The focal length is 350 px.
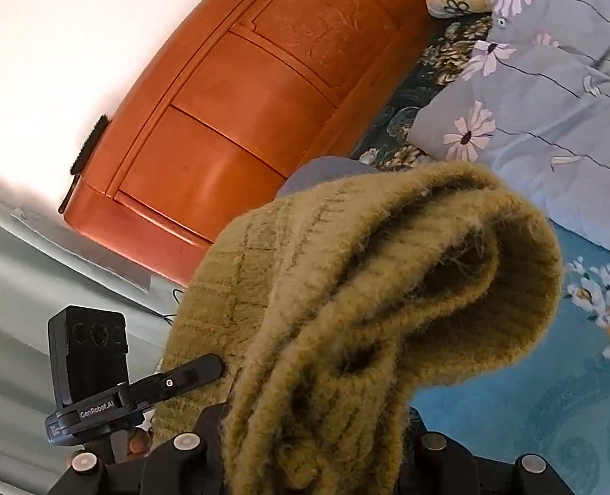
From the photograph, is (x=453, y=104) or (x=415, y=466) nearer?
(x=415, y=466)

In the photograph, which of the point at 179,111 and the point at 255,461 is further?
the point at 179,111

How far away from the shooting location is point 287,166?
3.153 feet

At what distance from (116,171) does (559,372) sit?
1075mm

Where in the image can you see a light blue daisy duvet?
(587, 51)

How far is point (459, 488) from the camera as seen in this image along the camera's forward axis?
5.6 cm

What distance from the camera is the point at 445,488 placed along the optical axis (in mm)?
57

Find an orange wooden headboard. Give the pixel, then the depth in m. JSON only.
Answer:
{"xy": [251, 95], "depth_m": 0.882}

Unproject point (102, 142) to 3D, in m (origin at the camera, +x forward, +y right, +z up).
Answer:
(0.810, -0.562, 0.309)

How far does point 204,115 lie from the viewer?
2.834 feet

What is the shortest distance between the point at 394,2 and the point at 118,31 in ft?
2.832

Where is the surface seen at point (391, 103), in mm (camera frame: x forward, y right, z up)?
(930, 250, 429)

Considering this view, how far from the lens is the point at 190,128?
86.4 centimetres

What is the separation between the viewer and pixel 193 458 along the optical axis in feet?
0.224

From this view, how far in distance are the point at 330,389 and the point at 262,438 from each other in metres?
0.018

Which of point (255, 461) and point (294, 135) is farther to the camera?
point (294, 135)

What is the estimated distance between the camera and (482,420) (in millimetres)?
399

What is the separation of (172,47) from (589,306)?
1.084 meters

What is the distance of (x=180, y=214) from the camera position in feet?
3.052
